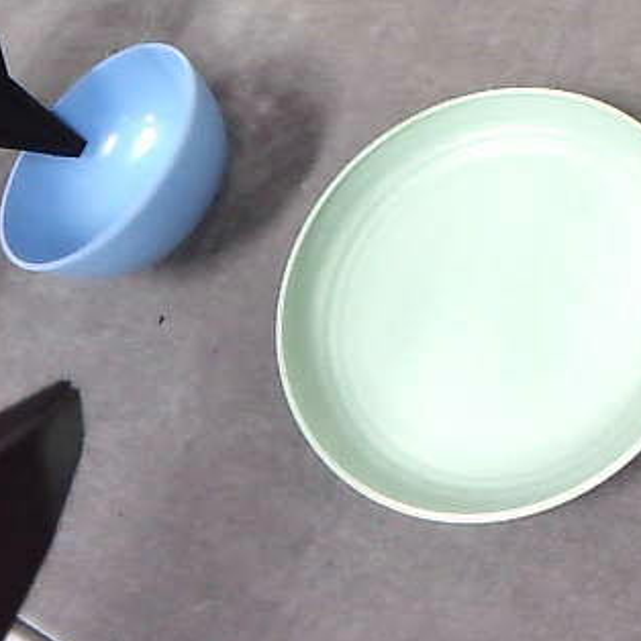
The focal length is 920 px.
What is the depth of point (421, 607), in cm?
36.8
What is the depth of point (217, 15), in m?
0.588
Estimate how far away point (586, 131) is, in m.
0.421
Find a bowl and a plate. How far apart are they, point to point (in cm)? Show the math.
Bowl: pixel (127, 170), depth: about 52.6 cm
Plate: pixel (499, 301), depth: about 40.9 cm
Difference across the image: about 21.1 cm
Depth difference = 52.6 - 40.9 = 11.7 cm
Distance = sqrt(difference across the image^2 + depth difference^2) = sqrt(21.1^2 + 11.7^2) = 24.1 cm
